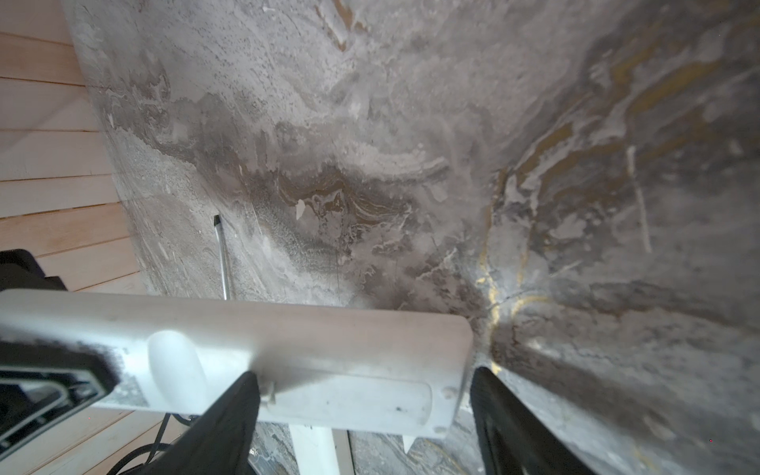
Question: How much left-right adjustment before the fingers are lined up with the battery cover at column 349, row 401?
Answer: 0.4 cm left

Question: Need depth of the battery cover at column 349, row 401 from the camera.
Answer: About 9.3 cm

